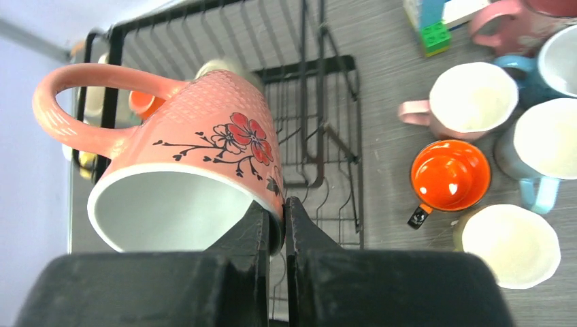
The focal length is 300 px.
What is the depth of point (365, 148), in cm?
47.4
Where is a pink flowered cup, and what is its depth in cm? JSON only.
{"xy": [533, 18], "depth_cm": 31.8}
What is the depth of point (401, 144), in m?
0.45
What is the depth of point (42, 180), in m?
0.74
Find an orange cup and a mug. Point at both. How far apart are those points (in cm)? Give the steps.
Orange cup: at (450, 169), depth: about 37.5 cm
Mug: at (469, 105), depth: about 32.5 cm
Difference across the image: about 7.3 cm
Depth difference = 37.5 - 32.5 = 5.0 cm
Total distance = sqrt(difference across the image^2 + depth difference^2) = sqrt(7.3^2 + 5.0^2) = 8.8 cm
